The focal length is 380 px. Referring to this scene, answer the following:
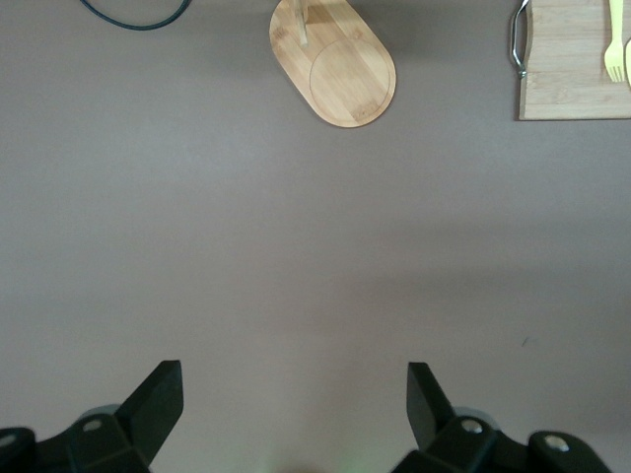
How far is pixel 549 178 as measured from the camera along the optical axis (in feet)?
1.954

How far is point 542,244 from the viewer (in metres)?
0.612

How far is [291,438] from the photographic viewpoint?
0.672 meters

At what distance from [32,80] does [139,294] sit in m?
0.370

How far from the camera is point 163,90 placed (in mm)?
585

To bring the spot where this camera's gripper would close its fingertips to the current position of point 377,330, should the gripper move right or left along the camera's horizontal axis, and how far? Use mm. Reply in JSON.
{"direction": "right", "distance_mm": 108}

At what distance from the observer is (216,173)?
60.3 centimetres

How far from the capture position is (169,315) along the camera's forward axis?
2.101 ft

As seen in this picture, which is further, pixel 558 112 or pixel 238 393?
pixel 238 393

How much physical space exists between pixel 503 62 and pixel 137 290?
0.681m

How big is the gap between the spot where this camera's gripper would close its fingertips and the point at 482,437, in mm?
84

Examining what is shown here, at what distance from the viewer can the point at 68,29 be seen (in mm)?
574

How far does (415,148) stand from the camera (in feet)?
1.943

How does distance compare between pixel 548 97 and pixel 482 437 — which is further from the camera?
pixel 548 97

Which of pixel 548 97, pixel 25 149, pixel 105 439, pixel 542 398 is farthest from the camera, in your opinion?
pixel 542 398

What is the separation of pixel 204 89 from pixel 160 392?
0.550m

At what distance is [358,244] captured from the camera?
2.023ft

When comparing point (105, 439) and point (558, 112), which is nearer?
point (105, 439)

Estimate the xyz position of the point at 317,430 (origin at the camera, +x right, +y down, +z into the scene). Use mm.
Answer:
(-1, 333, 669)

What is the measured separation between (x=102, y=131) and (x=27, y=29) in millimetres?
180

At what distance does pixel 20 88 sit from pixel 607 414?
3.618 feet

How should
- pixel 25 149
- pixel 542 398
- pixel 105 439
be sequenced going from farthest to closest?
pixel 542 398 → pixel 25 149 → pixel 105 439

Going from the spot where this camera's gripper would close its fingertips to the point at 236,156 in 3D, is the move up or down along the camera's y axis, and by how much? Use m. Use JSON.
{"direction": "up", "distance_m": 0.195}

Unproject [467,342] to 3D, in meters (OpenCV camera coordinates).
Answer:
(0.250, 0.171, 0.639)

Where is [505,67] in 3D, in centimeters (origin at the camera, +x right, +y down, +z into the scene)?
(28.1, -26.2, 57.2)

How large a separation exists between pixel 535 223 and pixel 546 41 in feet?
0.878

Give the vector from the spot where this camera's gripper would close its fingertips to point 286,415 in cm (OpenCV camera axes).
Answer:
(-4.6, 24.3, 50.1)
